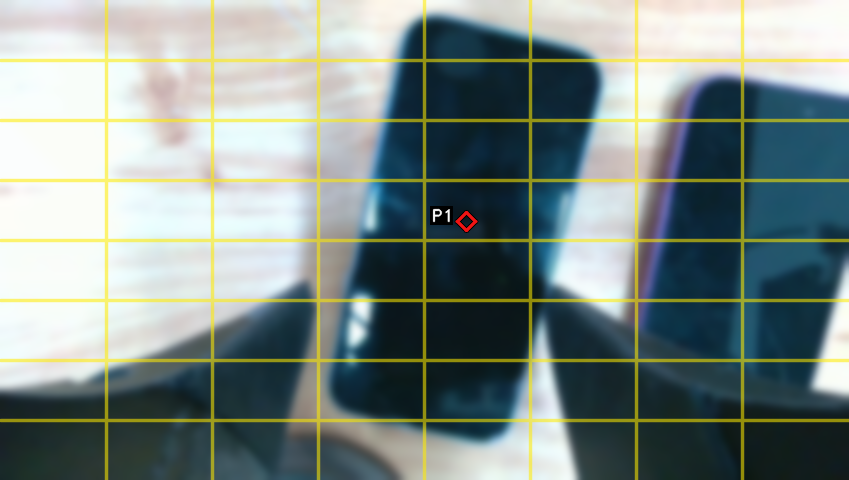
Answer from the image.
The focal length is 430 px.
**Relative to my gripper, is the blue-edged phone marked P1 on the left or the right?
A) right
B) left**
A) right

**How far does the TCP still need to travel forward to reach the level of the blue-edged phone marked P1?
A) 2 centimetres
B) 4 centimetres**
A) 2 centimetres

